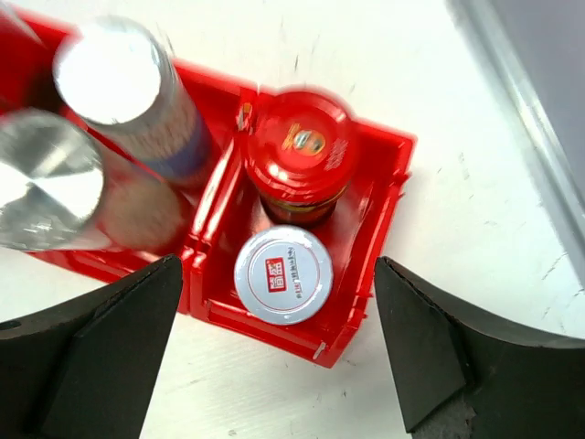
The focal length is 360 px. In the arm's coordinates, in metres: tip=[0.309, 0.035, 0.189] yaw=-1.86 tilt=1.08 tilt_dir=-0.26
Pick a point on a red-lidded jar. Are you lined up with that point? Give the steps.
Red-lidded jar: pixel (299, 153)
Spot straight below the gripper: (289, 274)
Gap right in the picture ≈ 0.007 m
Gap up in the picture ≈ 0.061 m
Picture right, in the arm's axes = (cos(yaw), sin(yaw)) = (cos(-1.86), sin(-1.86)) = (-0.285, -0.958)
Picture up, in the arm's axes = (-sin(yaw), cos(yaw)) = (0.958, -0.285)
Move = gap right * picture right + gap up * picture up = 0.007 * (-0.285, -0.958) + 0.061 * (0.958, -0.285) = (0.056, -0.024) m
Target = tip + move = (0.309, 0.035) + (0.056, -0.024) = (0.365, 0.011) m
Distance to move = sqrt(0.056^2 + (-0.024)^2) = 0.061 m
Lined up (within 0.02 m)? 0.061 >= 0.02, so no
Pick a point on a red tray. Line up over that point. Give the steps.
Red tray: pixel (354, 233)
Spot straight below the gripper: (289, 274)
Gap right in the picture ≈ 0.051 m
Gap up in the picture ≈ 0.041 m
Picture right, in the arm's axes = (cos(yaw), sin(yaw)) = (cos(-1.86), sin(-1.86)) = (-0.285, -0.958)
Picture up, in the arm's axes = (-sin(yaw), cos(yaw)) = (0.958, -0.285)
Move = gap right * picture right + gap up * picture up = 0.051 * (-0.285, -0.958) + 0.041 * (0.958, -0.285) = (0.025, -0.061) m
Target = tip + move = (0.309, 0.035) + (0.025, -0.061) = (0.334, -0.026) m
Distance to move = sqrt(0.025^2 + (-0.061)^2) = 0.066 m
Lined up before moving (within 0.02 m)? 0.066 >= 0.02, so no
